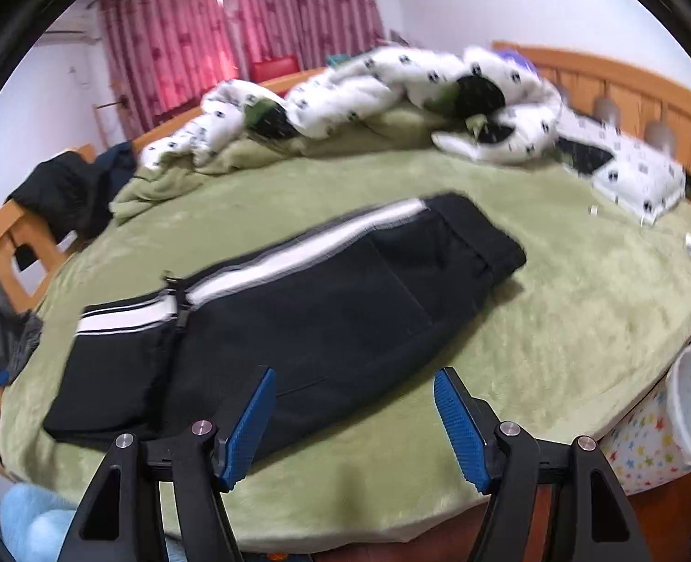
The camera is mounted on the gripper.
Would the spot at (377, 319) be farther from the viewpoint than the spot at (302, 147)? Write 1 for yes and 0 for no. 0
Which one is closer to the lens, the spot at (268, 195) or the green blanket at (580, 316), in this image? The green blanket at (580, 316).
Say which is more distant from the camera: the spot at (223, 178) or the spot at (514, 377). The spot at (223, 178).
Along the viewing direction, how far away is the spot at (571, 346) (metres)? 0.207 m.
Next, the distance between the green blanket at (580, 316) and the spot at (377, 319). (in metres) 0.224 m.
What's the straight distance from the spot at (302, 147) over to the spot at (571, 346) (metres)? 0.769 m.
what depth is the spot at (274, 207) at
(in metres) 0.538 m.
